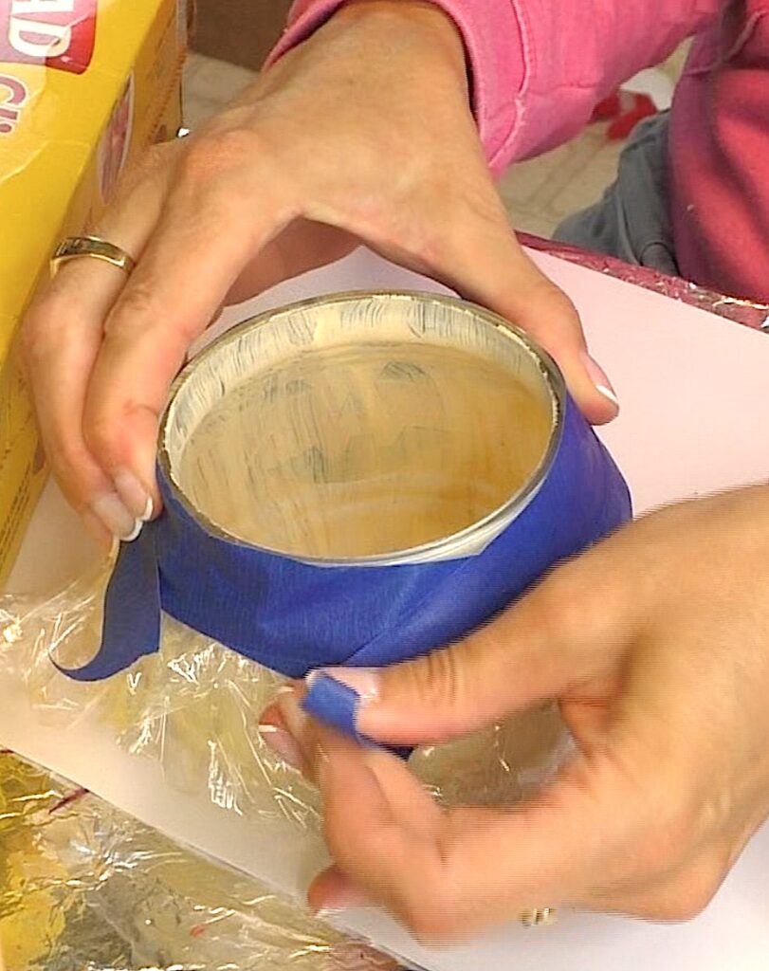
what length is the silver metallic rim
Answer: 0.094 m
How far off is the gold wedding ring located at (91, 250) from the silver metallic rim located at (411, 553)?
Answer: 0.174 m
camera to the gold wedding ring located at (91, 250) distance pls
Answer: 0.648 m
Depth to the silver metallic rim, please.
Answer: 0.521 m
